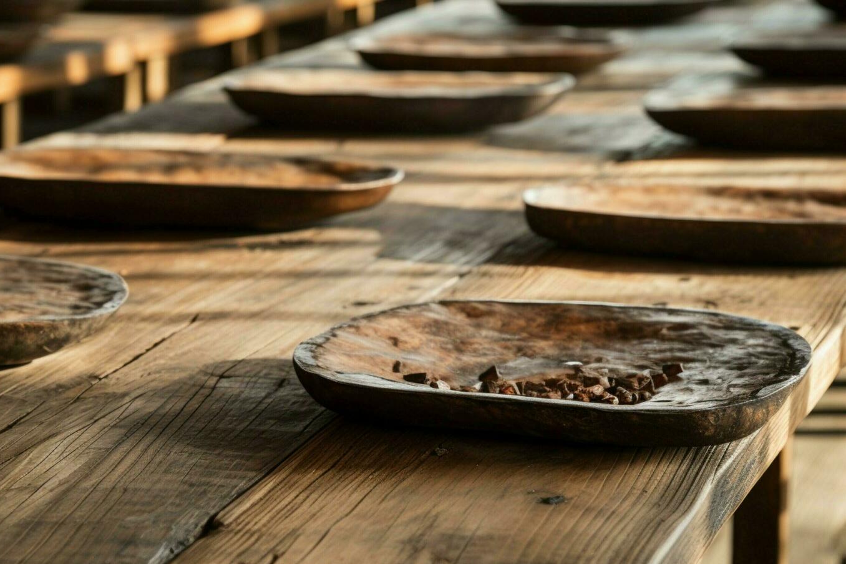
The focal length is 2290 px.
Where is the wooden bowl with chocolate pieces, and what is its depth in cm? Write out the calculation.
Position in the image: (559, 370)
Opposite edges: (297, 366), (803, 375)
Span in pixels = √((803 - 297)² + (375 - 366)²) = 506 px
True span ≈ 34.0 cm
Distance = focal length · true span / span in pixels = 2290 · 34.0 / 506 = 153.9 cm
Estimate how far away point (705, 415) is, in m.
1.394
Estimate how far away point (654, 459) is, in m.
1.420
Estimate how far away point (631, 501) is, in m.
1.357
